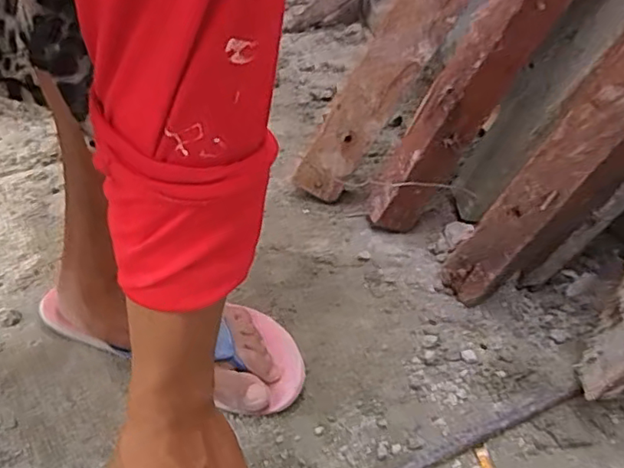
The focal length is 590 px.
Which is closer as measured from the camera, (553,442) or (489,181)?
(553,442)

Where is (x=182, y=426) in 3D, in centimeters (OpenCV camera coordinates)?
(-7.5, 11.1, 32.3)

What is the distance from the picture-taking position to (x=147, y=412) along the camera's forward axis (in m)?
0.31

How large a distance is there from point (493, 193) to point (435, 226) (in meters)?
0.07

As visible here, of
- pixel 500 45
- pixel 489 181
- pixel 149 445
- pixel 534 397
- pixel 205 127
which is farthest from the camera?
pixel 489 181

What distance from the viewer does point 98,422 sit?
0.46 meters

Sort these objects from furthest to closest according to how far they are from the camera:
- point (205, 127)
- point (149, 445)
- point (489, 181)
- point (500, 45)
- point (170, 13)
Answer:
point (489, 181) > point (500, 45) > point (149, 445) > point (205, 127) > point (170, 13)

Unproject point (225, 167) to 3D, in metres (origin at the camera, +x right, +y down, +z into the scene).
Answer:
(-0.036, -0.026, 0.241)

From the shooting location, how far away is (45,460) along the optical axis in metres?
0.43

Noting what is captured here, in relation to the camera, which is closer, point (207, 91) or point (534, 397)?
point (207, 91)

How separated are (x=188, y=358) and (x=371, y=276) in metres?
0.36

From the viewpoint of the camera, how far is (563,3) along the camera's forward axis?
22.52 inches

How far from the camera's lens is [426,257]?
669 mm

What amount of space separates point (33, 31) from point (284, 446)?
347 mm

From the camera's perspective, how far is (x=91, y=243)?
1.511 ft

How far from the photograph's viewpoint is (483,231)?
0.58 m

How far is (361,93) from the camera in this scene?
26.60 inches

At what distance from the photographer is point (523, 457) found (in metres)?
0.47

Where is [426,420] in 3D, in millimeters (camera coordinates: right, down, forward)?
(93, 157, 493)

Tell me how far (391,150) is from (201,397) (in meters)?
0.62

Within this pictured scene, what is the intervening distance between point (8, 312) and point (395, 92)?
0.46 metres

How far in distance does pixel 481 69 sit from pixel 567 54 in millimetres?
86

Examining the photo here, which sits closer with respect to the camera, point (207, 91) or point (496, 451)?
point (207, 91)
